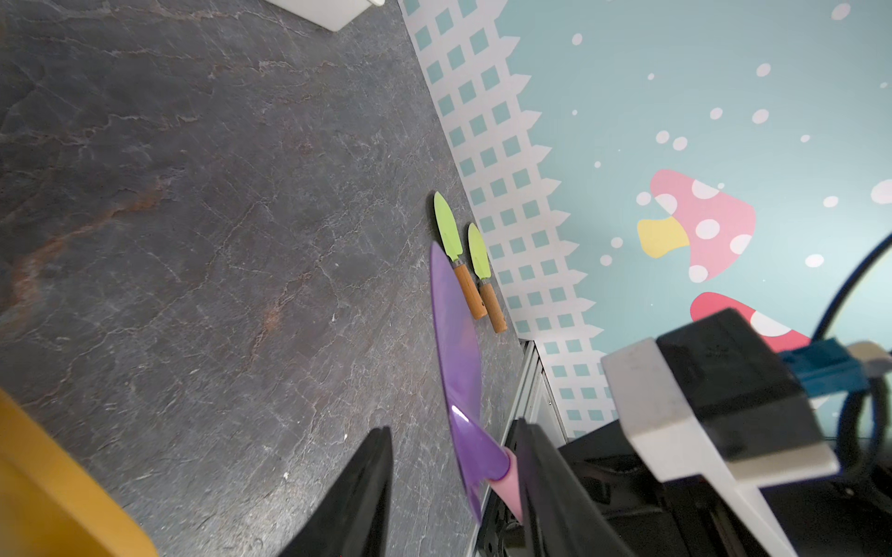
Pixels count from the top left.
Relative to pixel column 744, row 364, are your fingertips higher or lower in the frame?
Lower

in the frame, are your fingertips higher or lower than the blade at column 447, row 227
Lower

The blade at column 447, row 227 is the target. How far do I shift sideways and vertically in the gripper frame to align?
4 mm to the left, then 76 mm down

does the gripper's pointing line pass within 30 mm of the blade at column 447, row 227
No

